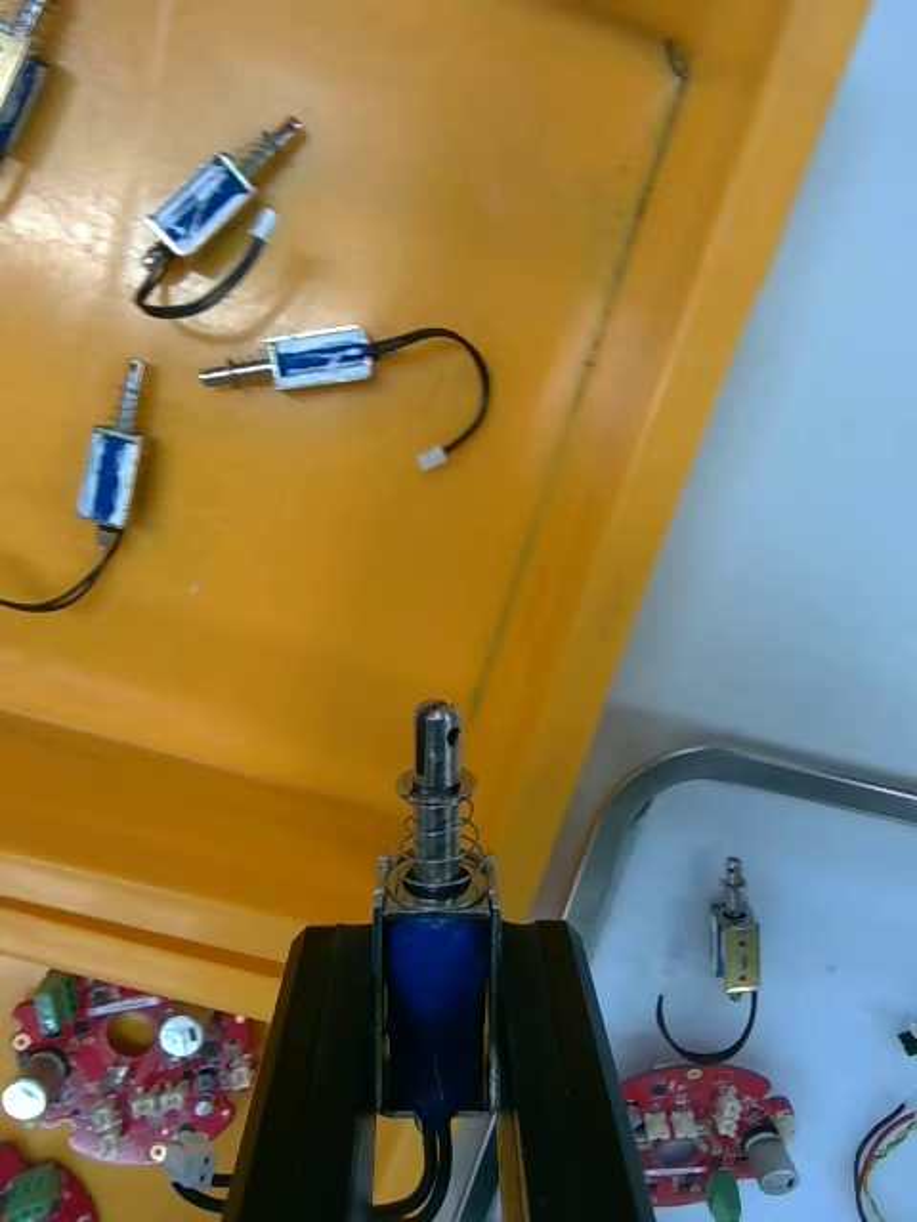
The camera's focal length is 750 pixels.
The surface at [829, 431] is 0.0 cm above the table.
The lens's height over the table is 25.3 cm.
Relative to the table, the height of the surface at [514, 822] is 6.5 cm.
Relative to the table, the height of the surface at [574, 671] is 6.5 cm.
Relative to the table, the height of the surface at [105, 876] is 6.2 cm.
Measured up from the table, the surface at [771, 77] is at 6.6 cm.
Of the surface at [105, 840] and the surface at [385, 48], the surface at [105, 840] is higher.
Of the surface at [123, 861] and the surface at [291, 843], the surface at [291, 843] is lower.
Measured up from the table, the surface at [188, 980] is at 6.3 cm.
